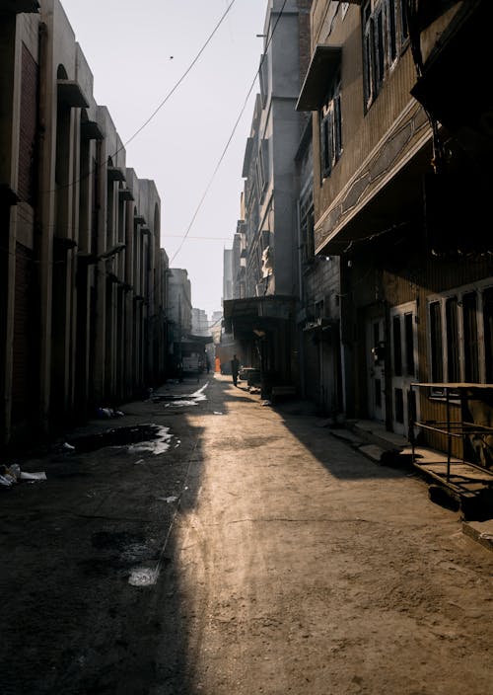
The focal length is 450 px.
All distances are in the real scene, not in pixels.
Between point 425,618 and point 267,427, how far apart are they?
29.2ft

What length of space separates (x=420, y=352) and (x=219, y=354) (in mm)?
60333

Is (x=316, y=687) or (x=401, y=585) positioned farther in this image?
(x=401, y=585)

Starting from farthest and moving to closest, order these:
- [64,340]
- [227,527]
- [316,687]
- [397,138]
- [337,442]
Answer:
[64,340]
[337,442]
[397,138]
[227,527]
[316,687]

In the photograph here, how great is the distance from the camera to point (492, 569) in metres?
3.46

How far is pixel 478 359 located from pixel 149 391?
62.7 feet

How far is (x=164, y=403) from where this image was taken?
19.1 m

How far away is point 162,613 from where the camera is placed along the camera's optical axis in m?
2.87

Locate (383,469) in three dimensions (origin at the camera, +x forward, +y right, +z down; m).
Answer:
(6.93, 2.11, 1.88)

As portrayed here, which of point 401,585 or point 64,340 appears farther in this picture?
point 64,340

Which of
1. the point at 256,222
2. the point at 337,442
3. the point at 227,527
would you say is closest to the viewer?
the point at 227,527

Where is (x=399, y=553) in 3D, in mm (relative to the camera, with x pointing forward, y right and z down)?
(3781, 1291, 1730)

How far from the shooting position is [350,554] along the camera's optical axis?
12.3 feet

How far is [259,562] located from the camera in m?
3.66

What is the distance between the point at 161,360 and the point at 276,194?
16.5 metres

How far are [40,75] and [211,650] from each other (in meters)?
11.3

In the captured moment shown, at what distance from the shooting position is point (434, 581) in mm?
3270

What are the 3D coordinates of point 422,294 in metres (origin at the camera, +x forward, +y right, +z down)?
(7.86, 3.08, -0.92)

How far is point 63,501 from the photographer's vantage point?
5410 mm

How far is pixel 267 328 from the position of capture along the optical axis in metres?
23.5

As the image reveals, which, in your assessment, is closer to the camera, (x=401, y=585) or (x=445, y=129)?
(x=401, y=585)

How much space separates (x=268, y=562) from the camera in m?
3.65

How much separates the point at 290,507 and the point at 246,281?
37.7 meters
